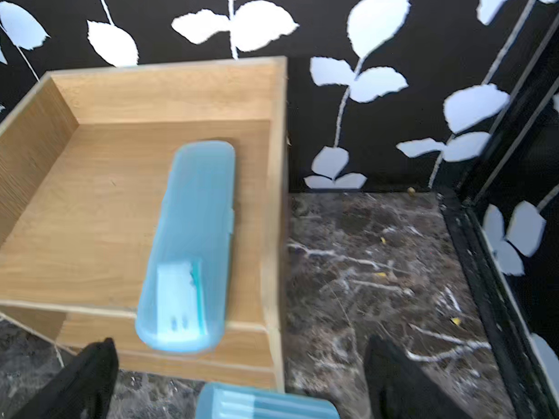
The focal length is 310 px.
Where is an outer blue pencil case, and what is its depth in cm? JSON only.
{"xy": [181, 308], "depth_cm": 24.9}
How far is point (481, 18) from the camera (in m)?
0.43
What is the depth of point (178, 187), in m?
0.33
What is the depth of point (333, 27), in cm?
46.3
